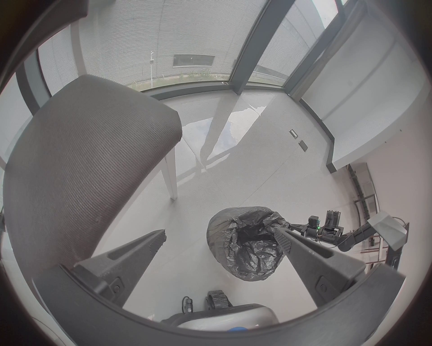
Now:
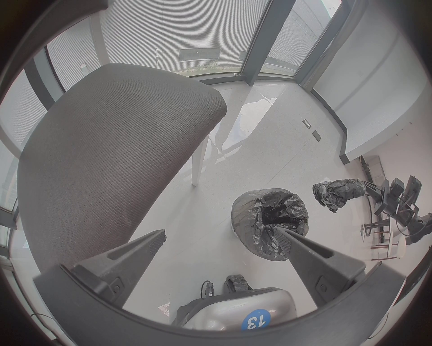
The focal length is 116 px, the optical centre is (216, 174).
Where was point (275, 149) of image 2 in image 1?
[259, 160]
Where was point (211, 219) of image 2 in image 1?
[190, 234]
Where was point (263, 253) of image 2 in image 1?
[238, 275]
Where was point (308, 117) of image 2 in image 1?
[296, 127]
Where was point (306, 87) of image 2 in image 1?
[294, 97]
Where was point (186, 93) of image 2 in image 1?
[136, 116]
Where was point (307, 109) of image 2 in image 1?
[295, 119]
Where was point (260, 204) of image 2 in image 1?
[235, 225]
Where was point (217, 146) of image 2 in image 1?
[202, 155]
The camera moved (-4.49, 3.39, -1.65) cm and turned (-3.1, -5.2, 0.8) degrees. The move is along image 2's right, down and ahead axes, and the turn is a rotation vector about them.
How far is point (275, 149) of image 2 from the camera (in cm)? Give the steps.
Match in image 1: (259, 160)
Lens distortion: too large to triangulate
Depth by eye ~ 74.7 cm
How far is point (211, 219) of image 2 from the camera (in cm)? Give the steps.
Match in image 1: (190, 234)
Lens distortion: too large to triangulate
Depth by eye ~ 51.0 cm
